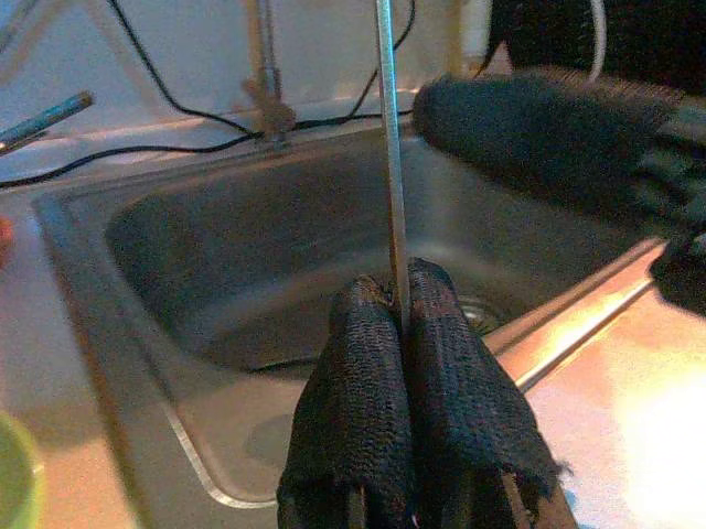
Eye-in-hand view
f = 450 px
Any idea how far point (503,470) is from point (327,155)? (Unit: millimetres) ~521 mm.
What's the distance from my viewpoint to point (313,132)? (Unit: millimetres) ~608 mm.
How far does point (327,155) lie from the point of view of this shot? (Unit: millimetres) ~547 mm.
